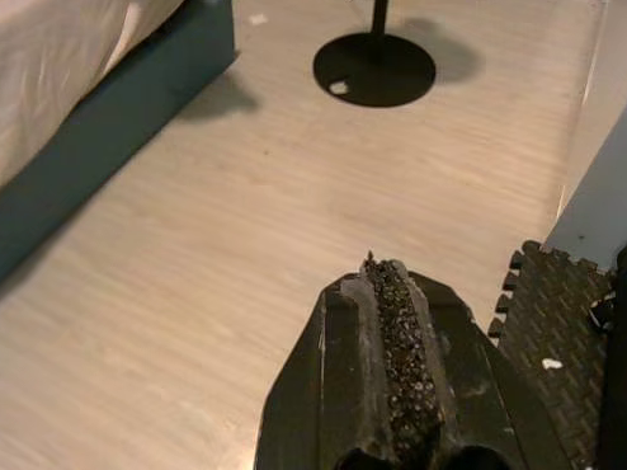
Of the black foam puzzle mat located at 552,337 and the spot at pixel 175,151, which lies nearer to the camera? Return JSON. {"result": "black foam puzzle mat located at 552,337"}
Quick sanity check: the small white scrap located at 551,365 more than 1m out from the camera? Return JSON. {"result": false}
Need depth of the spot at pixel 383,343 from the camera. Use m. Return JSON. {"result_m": 0.073}
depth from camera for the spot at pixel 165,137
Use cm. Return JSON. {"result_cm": 119.6}
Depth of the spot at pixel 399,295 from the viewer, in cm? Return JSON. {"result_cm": 8.3}
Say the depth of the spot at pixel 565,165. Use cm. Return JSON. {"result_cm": 111.1}
